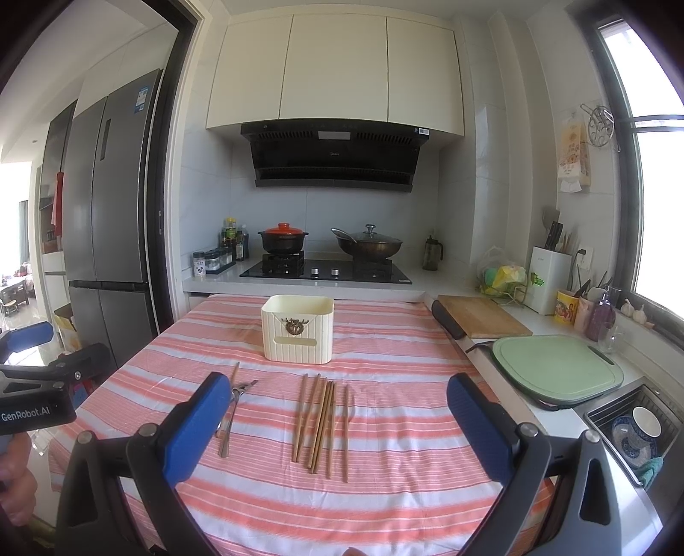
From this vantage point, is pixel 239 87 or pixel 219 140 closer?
pixel 239 87

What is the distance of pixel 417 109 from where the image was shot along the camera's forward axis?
3.183 ft

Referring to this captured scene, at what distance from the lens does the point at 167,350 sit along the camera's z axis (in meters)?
0.583

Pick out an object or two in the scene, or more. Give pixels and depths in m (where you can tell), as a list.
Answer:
- cream utensil holder (298,328): 0.573 m
- sink (607,421)
- green mat (555,367): 0.434 m
- wooden board (483,316): 0.709 m

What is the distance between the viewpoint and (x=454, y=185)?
1197 millimetres

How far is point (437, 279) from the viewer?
4.038ft

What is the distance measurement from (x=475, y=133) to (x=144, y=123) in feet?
4.910

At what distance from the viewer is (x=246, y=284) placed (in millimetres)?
1019

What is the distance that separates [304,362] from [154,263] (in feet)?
2.730

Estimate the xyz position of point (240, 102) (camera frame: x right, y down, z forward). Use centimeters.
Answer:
(-47.1, -94.0, 95.8)

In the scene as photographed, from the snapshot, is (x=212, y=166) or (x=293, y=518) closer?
(x=293, y=518)

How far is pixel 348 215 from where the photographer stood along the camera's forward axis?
1506 millimetres

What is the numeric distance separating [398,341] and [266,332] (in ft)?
1.186

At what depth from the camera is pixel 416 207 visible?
1.479 m

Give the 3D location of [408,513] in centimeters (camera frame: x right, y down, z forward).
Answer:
(9.1, 28.0, 24.3)

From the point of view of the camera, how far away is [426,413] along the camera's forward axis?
0.440 meters

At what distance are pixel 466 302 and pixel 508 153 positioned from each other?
782 millimetres

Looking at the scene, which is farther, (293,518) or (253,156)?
(253,156)
